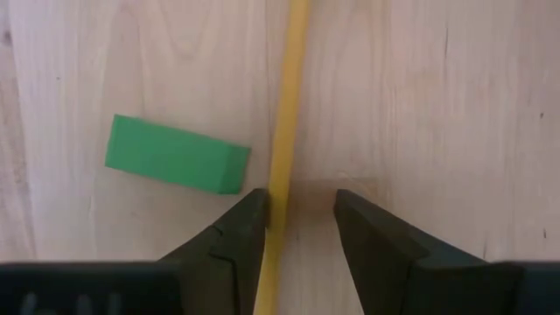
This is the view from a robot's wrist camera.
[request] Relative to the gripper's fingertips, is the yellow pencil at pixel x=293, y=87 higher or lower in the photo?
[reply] In the photo, the yellow pencil at pixel x=293, y=87 appears higher than the gripper's fingertips.
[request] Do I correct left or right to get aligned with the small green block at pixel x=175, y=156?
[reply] That's left.
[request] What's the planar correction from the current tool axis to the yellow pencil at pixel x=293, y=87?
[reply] It's 0.5 centimeters left and 4.2 centimeters up in the gripper's frame.
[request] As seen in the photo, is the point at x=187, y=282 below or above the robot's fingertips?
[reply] The point at x=187, y=282 appears below the robot's fingertips in the photo.
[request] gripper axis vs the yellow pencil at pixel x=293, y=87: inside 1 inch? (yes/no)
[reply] No
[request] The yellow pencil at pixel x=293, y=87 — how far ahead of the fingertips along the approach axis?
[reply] The yellow pencil at pixel x=293, y=87: 0.8 centimeters.
